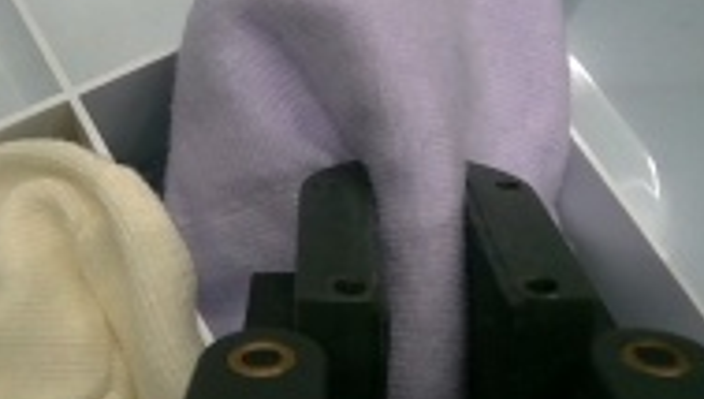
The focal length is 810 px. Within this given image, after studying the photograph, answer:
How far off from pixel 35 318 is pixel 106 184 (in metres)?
0.018

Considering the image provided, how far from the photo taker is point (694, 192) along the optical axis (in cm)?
17.5

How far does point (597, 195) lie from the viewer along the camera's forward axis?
123mm

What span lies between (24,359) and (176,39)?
0.094 meters

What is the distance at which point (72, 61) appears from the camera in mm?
166

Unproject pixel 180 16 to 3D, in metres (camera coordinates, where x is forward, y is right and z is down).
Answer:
(0.175, -0.038, -0.040)

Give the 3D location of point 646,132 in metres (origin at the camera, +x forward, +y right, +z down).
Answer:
(0.184, 0.066, -0.015)

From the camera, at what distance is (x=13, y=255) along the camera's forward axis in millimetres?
97

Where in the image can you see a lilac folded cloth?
(374, 35)

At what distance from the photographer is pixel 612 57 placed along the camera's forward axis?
0.606 ft

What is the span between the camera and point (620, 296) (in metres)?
0.128

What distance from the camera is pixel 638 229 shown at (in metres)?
0.120

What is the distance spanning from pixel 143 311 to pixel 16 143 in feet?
0.091

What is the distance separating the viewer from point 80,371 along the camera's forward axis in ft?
0.322
